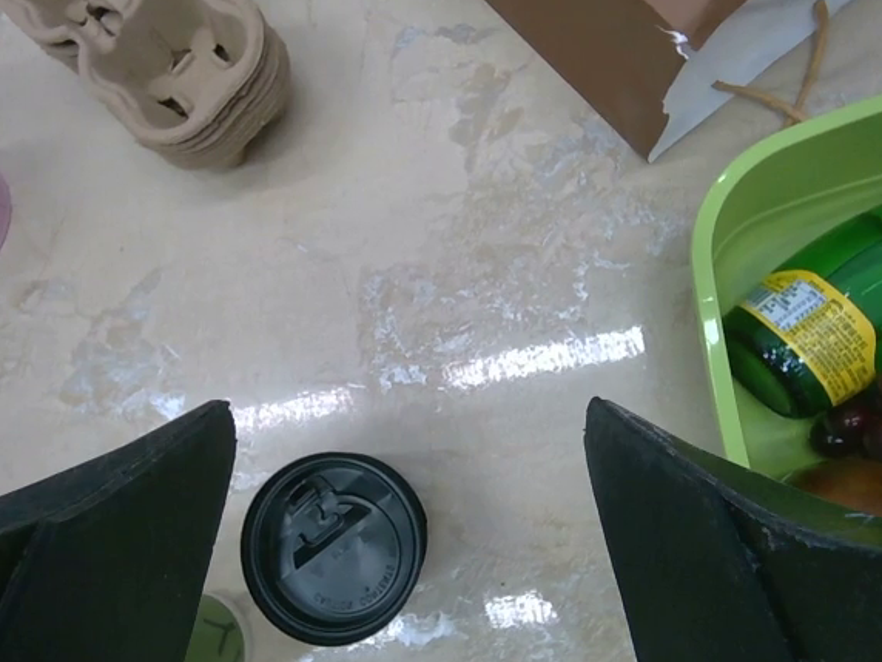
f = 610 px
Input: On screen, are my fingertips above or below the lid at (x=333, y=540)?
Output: The fingertips appear above the lid at (x=333, y=540) in the frame.
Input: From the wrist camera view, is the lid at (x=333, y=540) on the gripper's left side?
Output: Yes.
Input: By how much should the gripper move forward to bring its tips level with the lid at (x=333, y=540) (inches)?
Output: That'd be 1.6 inches.
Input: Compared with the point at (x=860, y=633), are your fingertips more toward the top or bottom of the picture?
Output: The fingertips are nearer the top of the picture than the point at (x=860, y=633).
